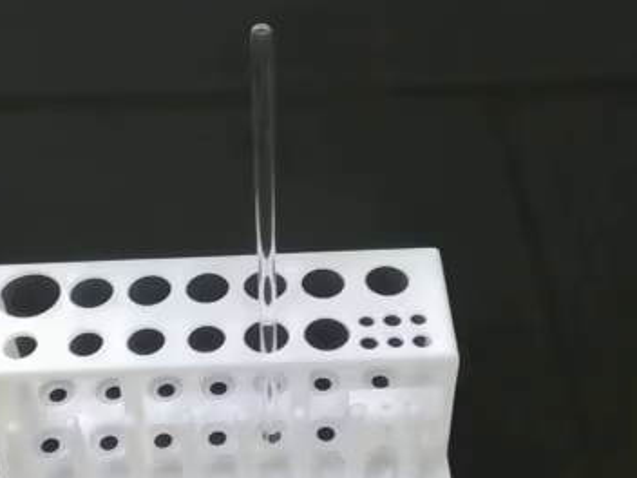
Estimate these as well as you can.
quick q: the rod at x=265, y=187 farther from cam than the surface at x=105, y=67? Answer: no
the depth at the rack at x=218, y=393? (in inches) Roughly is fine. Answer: 21 inches
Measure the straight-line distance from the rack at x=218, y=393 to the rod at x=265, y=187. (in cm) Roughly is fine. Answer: 12 centimetres
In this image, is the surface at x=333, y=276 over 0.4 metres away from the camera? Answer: yes
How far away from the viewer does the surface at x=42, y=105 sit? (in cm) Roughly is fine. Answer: 78 centimetres
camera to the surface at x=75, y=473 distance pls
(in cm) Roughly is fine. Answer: 55 centimetres
